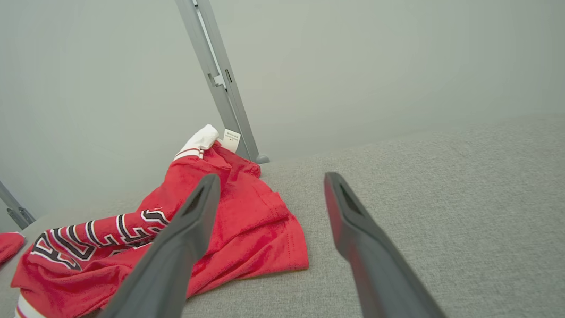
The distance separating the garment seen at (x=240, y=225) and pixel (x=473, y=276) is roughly 0.20 m.
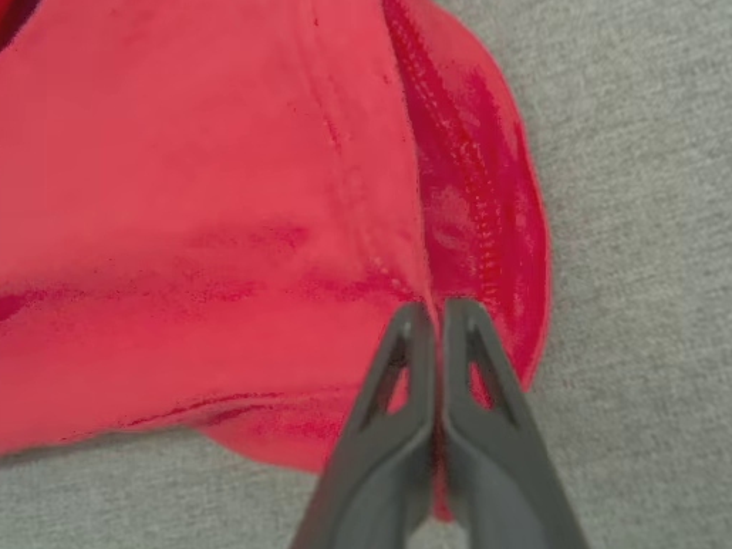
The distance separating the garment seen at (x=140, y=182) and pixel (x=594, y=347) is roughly 0.11 m.
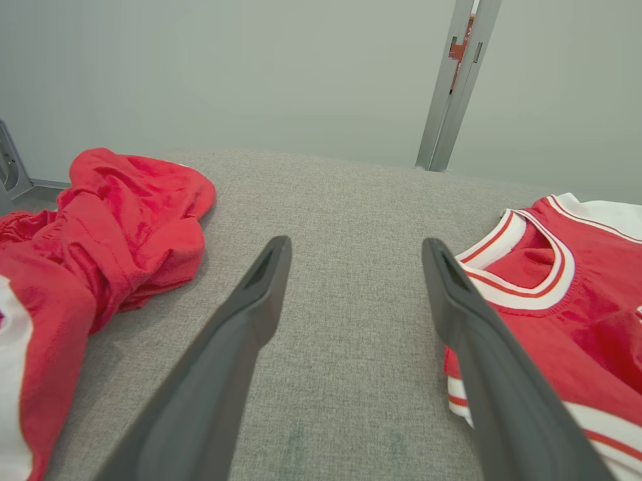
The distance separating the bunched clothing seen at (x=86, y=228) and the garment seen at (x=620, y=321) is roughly 0.32 m.
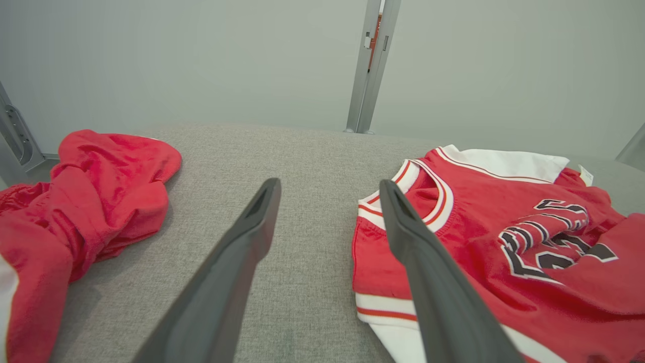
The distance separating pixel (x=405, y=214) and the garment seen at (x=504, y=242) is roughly 0.16 m.
